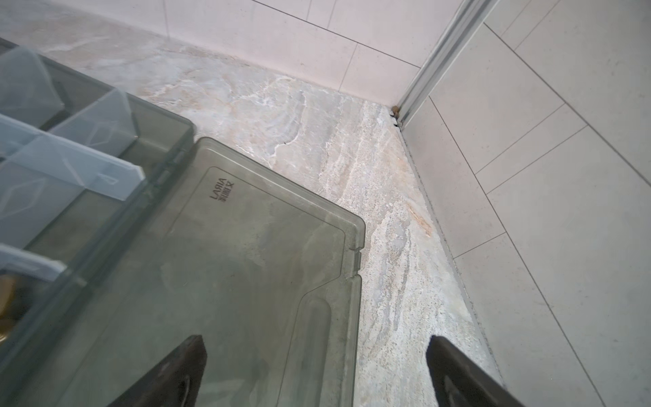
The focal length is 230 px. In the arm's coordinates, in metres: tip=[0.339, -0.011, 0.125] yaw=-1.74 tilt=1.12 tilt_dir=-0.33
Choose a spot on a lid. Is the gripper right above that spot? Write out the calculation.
Lid: pixel (238, 267)
Spot straight below the gripper: (268, 372)
Gap right in the picture ~ -0.036 m
Gap up in the picture ~ 0.076 m
Picture right, in the arm's axes = (cos(yaw), sin(yaw)) = (cos(-1.74), sin(-1.74)) = (-0.168, -0.986)
Picture up, in the arm's axes = (-sin(yaw), cos(yaw)) = (0.986, -0.168)
Move = gap right * picture right + gap up * picture up = -0.036 * (-0.168, -0.986) + 0.076 * (0.986, -0.168) = (0.081, 0.023) m
Target = tip + move = (0.339, -0.011) + (0.081, 0.023) = (0.420, 0.012) m
Length of the move = sqrt(0.081**2 + 0.023**2) = 0.084 m
Lined up (within 0.02 m)? 0.084 >= 0.02, so no
